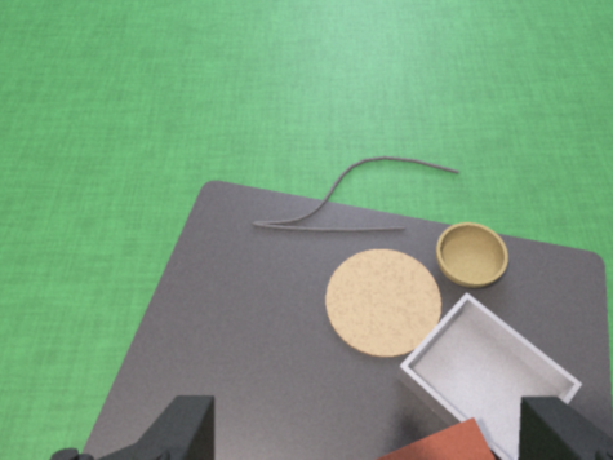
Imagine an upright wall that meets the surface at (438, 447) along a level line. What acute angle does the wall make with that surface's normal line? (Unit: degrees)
0°
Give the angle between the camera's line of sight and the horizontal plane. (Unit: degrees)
59°
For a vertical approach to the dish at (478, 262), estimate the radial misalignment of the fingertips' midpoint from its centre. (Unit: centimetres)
22 centimeters
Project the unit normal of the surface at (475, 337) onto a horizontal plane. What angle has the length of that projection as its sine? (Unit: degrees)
0°
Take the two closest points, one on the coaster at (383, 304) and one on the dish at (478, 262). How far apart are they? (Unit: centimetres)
1 centimeter
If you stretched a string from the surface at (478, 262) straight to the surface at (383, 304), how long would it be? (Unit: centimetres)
9 centimeters
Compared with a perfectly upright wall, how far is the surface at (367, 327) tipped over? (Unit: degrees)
90°
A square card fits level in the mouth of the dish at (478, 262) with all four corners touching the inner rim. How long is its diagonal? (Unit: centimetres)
5 centimeters
